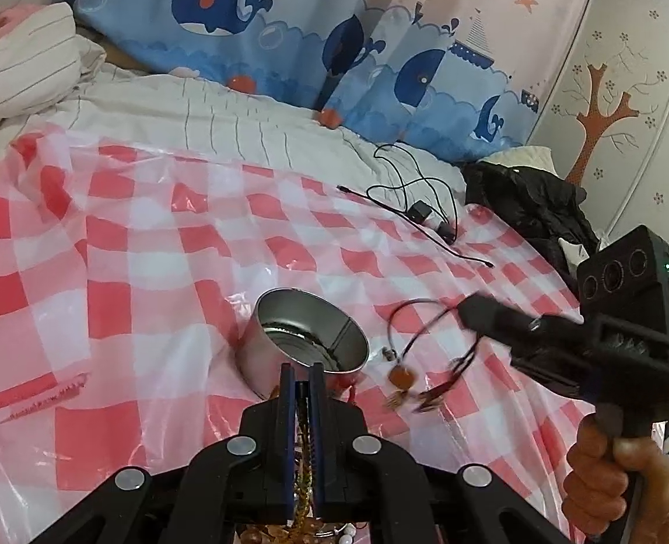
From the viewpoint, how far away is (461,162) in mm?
1232

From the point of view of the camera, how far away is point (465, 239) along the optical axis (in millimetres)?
839

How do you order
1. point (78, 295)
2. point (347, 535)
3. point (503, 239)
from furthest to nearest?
point (503, 239), point (78, 295), point (347, 535)

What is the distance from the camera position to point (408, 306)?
440 mm

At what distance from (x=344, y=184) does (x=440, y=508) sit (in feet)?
2.402

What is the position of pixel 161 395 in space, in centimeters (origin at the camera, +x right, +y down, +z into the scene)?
(-10.6, 7.7, 19.7)

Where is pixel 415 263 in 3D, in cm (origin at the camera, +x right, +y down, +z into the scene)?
(12.6, -1.4, 55.0)

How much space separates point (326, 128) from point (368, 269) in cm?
61.3

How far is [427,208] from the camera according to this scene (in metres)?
0.849

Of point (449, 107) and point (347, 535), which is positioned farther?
point (449, 107)

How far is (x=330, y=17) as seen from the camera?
2.902 ft

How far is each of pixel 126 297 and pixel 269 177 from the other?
360 millimetres

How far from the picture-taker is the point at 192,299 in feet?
0.885

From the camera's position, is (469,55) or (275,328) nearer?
(275,328)

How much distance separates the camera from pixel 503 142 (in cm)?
135.5

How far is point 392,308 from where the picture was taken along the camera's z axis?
0.425 metres

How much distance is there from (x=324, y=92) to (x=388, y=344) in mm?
902

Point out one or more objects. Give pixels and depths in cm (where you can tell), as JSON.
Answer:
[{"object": "cord necklace", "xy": [406, 336]}, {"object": "checked bed cover", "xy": [65, 278], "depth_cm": 21.0}, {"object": "tin", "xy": [307, 339], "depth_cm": 33.7}, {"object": "gold chain", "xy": [305, 464]}]
